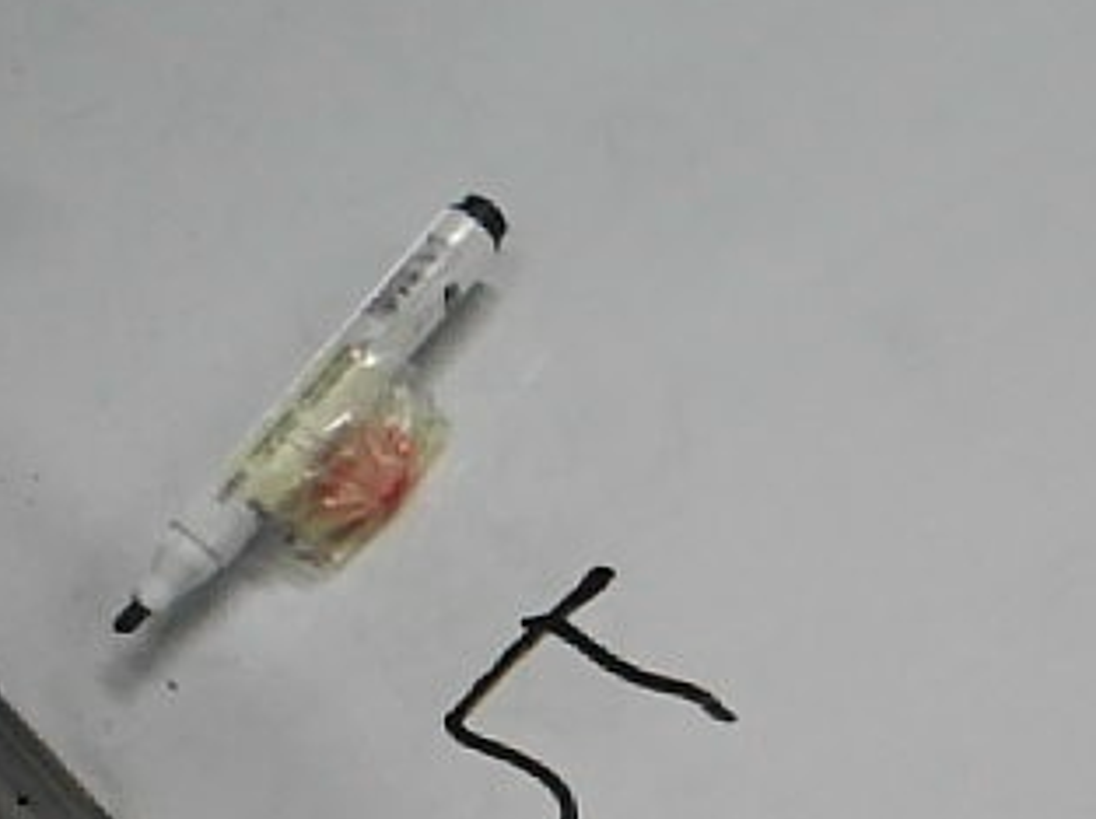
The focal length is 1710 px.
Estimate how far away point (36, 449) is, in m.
0.439
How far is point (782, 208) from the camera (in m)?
0.407
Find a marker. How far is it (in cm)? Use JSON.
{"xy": [337, 453], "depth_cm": 38.7}
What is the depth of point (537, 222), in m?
0.429
